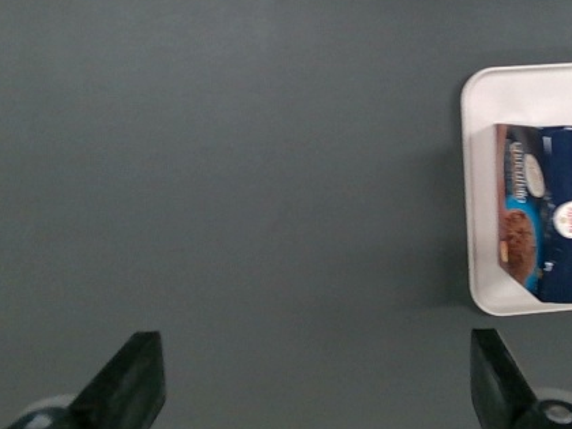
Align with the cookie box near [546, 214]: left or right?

right

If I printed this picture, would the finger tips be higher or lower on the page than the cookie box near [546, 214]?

lower

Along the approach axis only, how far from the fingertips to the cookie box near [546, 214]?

21.7 centimeters

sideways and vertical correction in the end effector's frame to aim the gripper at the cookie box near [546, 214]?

15.5 centimeters right / 2.3 centimeters down

